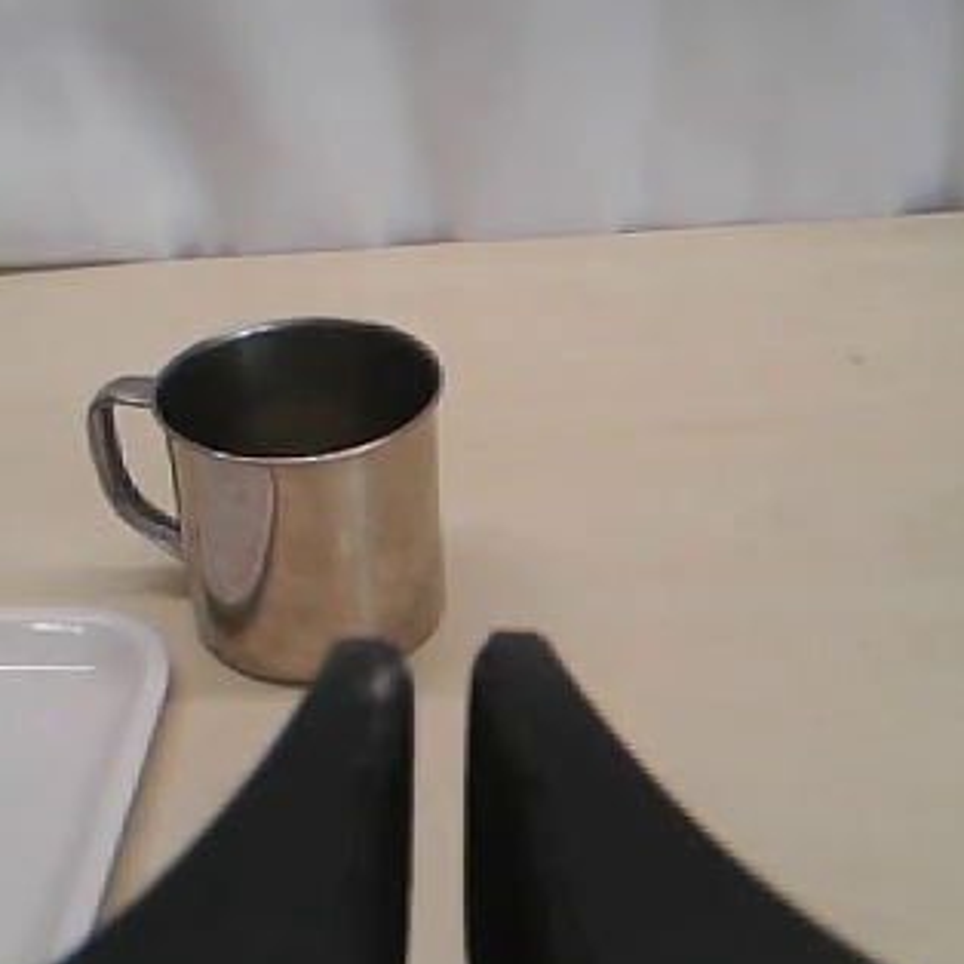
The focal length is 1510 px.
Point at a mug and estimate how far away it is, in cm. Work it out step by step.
Position in the image: (299, 425)
Edges: (263, 327), (267, 677)
Span in the image = √((267 - 263)² + (677 - 327)²) = 350 px
Real span ≈ 10.4 cm
Depth = focal length · real span / span in the image = 1510 · 10.4 / 350 = 44.9 cm
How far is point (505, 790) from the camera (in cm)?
9.3
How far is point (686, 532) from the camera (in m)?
0.490
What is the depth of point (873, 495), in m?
0.505
